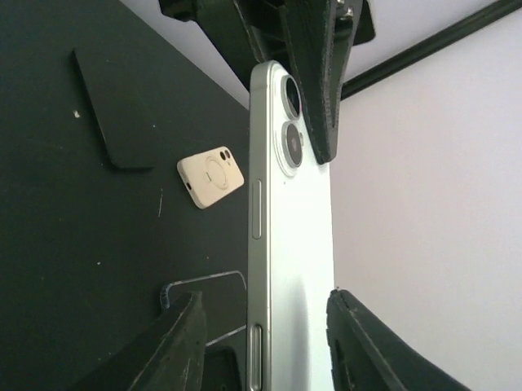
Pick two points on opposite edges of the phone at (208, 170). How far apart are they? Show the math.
True size ≈ 7.4 cm
Opposite edges: (200, 153), (222, 197)
Apparent size = √((222 − 200)² + (197 − 153)²) = 49 px
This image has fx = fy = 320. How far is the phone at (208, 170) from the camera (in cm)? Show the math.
Depth = focal length × true size ÷ apparent size = 320 × 7.4 ÷ 49 = 48.3 cm
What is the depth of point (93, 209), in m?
0.304
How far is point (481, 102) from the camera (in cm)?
66.2
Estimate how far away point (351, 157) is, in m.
0.795
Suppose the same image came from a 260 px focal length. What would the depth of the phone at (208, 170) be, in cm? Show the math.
Depth = focal length × true size ÷ apparent size = 260 × 7.4 ÷ 49 = 39.3 cm
